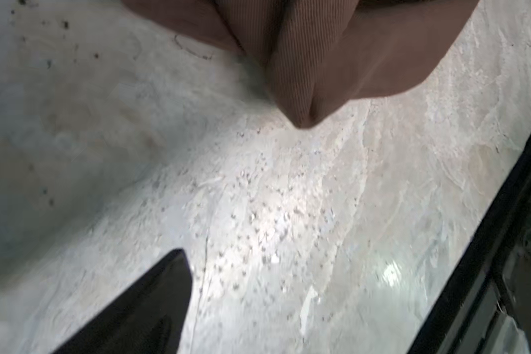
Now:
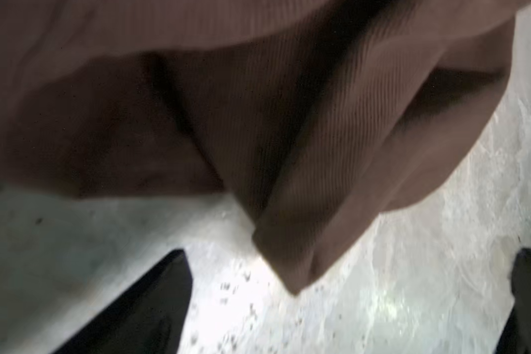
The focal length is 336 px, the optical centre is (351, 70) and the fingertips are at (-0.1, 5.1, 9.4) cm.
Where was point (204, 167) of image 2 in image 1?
[222, 26]
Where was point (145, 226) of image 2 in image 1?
[177, 76]
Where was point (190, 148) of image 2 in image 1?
[210, 10]
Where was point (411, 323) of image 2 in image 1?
[397, 197]
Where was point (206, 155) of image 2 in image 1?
[223, 15]
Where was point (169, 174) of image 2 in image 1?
[195, 23]
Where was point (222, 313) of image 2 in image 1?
[239, 154]
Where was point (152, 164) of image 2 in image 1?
[181, 12]
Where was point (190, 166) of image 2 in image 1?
[211, 22]
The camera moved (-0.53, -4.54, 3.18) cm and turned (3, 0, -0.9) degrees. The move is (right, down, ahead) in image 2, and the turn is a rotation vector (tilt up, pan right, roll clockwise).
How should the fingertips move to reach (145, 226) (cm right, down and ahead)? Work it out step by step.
Same point in image 1: (177, 76)
Lens distortion: small
Without the rotation = (177, 76) rotated by (-3, 0, 0.9) degrees = (176, 91)
Shift in y = 91 - 226 = -135 px
Pixels from centre = 91 - 70 = 21 px
Depth = (focal length * move down - pixels from centre * move ahead) / shift = (336 * (-4.54) - 21 * 3.18) / (-135) = (-1525.44 - 66.78) / (-135) = -1592.22 / (-135) = 11.8 cm
Right of the camera: about -7.2 cm
Down from the camera: about 5.2 cm
From the fingertips = (right, down, depth) - fingertips = (-7.2, 5.2, 11.8) - (-0.1, 5.1, 9.4) = (-7.1, 0.1, 2.4) cm
If I closed now, would that point be between the fingertips? no
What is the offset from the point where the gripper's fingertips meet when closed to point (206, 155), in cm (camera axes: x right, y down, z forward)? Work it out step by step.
Same point in image 1: (223, 15)
Lens distortion: small, but non-square pixels can throw off triangulation
Estimated depth: about 12.9 cm
Right of the camera: about -5.6 cm
Down from the camera: about 3.0 cm
From the fingertips = (right, down, depth) - fingertips = (-5.6, 3.0, 12.9) - (-0.1, 5.1, 9.4) = (-5.5, -2.1, 3.5) cm
If I closed now, would that point be between the fingertips? no
